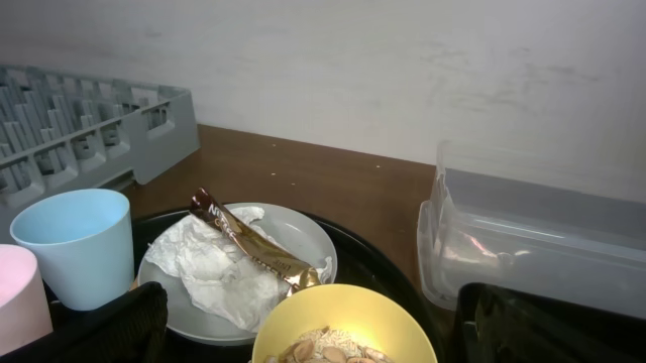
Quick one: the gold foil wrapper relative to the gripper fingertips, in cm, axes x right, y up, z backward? (-2.8, -4.7, -21.0)
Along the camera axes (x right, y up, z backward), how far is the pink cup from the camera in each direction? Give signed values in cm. (-18.4, -8.8, -20.3)
